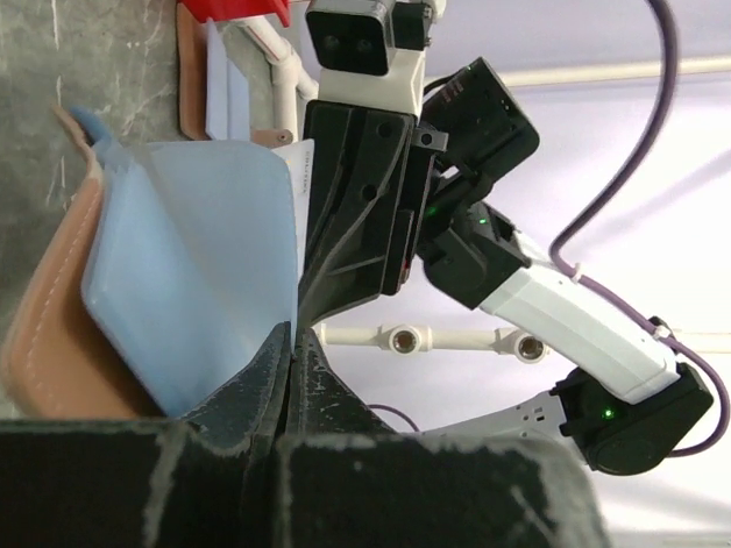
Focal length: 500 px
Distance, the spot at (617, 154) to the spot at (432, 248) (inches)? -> It's about 25 inches.
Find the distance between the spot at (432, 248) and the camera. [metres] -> That's 0.36 metres.
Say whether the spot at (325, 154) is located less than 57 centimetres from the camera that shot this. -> Yes.
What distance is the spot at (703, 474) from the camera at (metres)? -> Roughly 0.82 metres.
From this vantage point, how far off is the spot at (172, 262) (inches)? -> I'd say 6 inches.
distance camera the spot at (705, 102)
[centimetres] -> About 82 centimetres from the camera.
